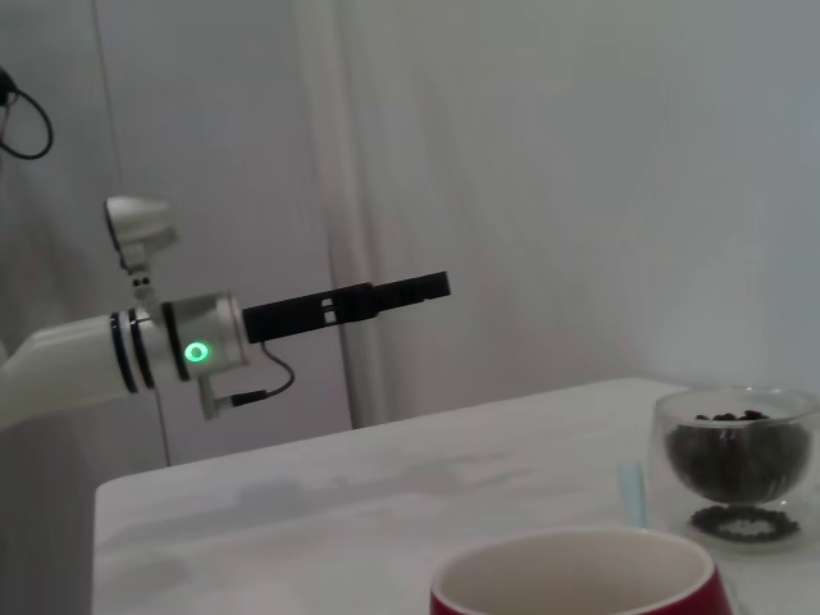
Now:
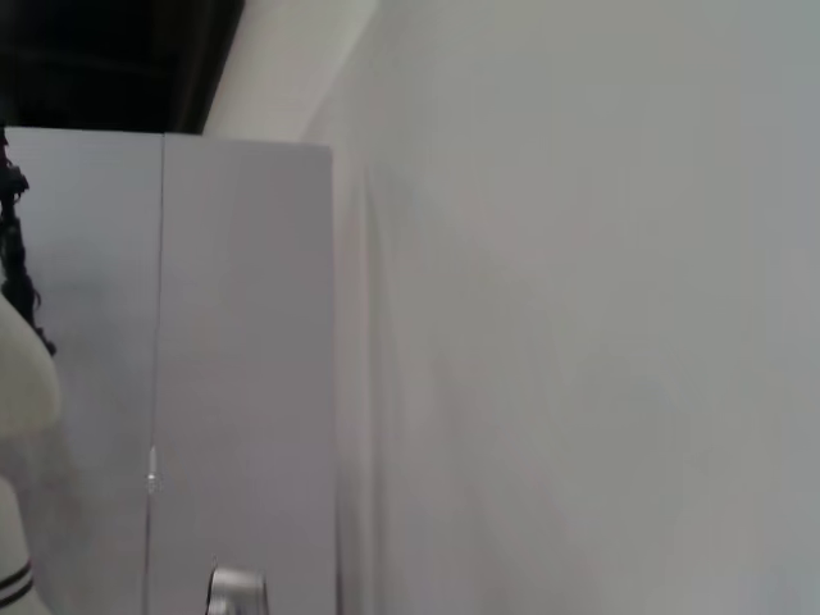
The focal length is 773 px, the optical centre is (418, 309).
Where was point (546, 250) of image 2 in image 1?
out of view
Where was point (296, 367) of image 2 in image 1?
[256, 95]
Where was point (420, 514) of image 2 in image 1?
[403, 236]
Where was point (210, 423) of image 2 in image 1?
[172, 162]
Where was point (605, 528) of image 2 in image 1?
[596, 216]
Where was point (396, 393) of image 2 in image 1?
[367, 114]
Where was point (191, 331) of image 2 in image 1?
[133, 60]
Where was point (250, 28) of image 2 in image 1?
out of view
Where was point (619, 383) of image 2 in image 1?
[615, 54]
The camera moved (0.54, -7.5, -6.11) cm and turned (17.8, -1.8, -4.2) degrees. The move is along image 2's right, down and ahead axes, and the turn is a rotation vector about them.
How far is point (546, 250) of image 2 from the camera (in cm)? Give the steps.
Match in image 1: out of view, so can't triangulate
Depth ~ 104.7 cm
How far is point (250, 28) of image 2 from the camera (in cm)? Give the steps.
Match in image 1: out of view, so can't triangulate
Depth ~ 300.7 cm
